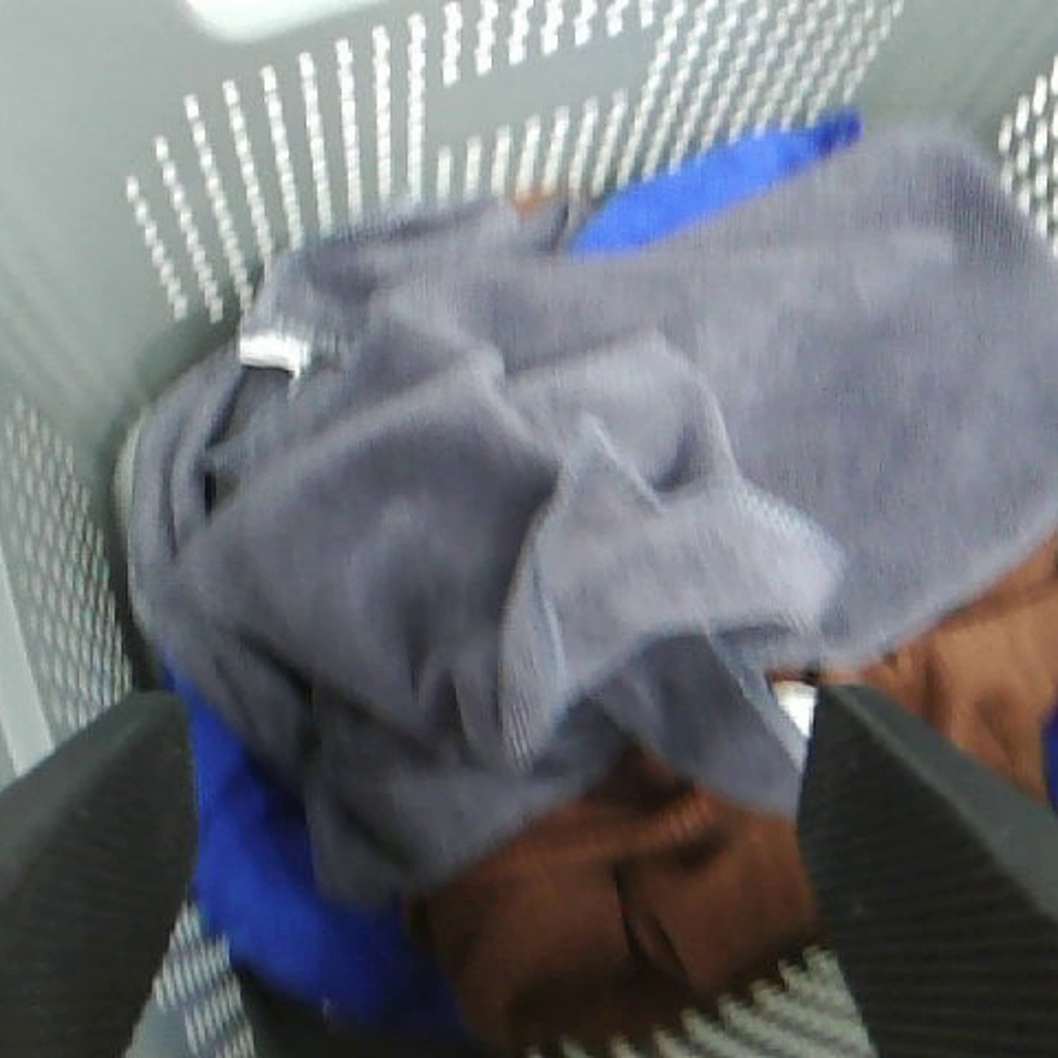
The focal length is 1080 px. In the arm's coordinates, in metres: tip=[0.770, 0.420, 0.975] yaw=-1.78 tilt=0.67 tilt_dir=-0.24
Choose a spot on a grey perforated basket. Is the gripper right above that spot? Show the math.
Grey perforated basket: at (60, 186)
Going straight down, the gripper lands at: (459, 798)
Error right in the picture ≈ -0.100 m
Error up in the picture ≈ 0.139 m
Picture right, in the arm's axes = (cos(yaw), sin(yaw)) = (cos(-1.78), sin(-1.78)) = (-0.208, -0.978)
Picture up, in the arm's axes = (-sin(yaw), cos(yaw)) = (0.978, -0.208)
Move = error right × picture right + error up × picture up = -0.100 × (-0.208, -0.978) + 0.139 × (0.978, -0.208) = (0.157, 0.069) m
Goal = tip + move = (0.770, 0.420) + (0.157, 0.069) = (0.927, 0.489) m
Distance to move = √(0.157² + 0.069²) = 0.171 m
Lined up (within 0.02 m)? 0.171 ≥ 0.02, so no
